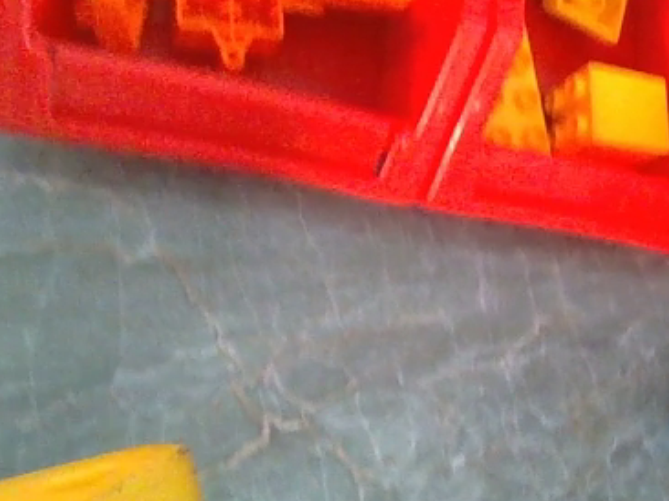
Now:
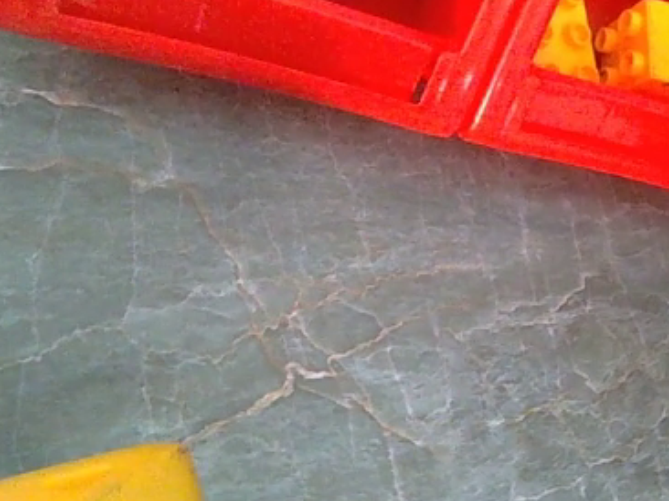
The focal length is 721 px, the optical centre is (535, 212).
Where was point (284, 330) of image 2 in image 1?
[260, 385]
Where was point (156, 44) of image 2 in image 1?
[139, 139]
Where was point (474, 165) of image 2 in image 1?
[434, 225]
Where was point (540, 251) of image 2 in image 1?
[496, 301]
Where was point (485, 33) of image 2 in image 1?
[437, 117]
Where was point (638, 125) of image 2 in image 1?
[583, 185]
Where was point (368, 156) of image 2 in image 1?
[335, 221]
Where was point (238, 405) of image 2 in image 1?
[219, 457]
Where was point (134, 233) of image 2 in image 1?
[121, 304]
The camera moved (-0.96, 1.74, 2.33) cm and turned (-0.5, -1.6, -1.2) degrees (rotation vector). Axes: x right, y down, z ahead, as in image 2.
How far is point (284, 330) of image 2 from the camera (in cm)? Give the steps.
In image 1: (260, 385)
Lens distortion: small
Without the rotation = (260, 385) rotated by (0.5, 1.6, 1.2) degrees = (280, 371)
Disparity in y = 371 - 330 = 41 px
Pixels from centre = 371 - 212 = 159 px
Depth = (focal length * move down - pixels from centre * move ahead) / disparity = (721 * 1.74 - 159 * 2.33) / 41 = (1254.54 - 370.47) / 41 = 884.07 / 41 = 21.6 cm
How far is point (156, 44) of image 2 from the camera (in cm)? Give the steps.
In image 1: (139, 139)
Lens distortion: small
Without the rotation = (139, 139) rotated by (0.5, 1.6, 1.2) degrees = (166, 126)
Disparity in y = 126 - 44 = 82 px
Pixels from centre = 126 - 212 = -86 px
Depth = (focal length * move down - pixels from centre * move ahead) / disparity = (721 * 1.74 - (-86) * 2.33) / 82 = (1254.54 - (-200.38)) / 82 = 1454.92 / 82 = 17.7 cm
